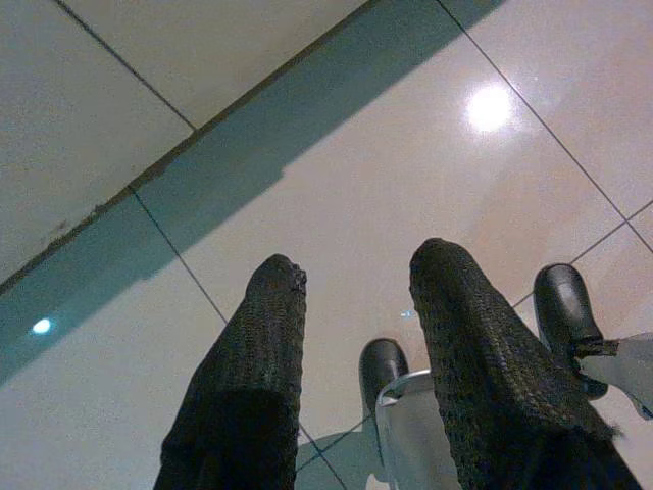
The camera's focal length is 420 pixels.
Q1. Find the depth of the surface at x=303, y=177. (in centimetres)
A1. 64.5 cm.

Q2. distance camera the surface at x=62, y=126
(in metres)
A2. 0.420 m.

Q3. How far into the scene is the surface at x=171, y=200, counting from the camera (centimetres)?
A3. 65.0 cm.

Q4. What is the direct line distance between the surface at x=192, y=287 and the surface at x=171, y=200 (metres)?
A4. 0.139 m.

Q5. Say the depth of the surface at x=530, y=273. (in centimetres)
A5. 61.8 cm.

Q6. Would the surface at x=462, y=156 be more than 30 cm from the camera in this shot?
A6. Yes.

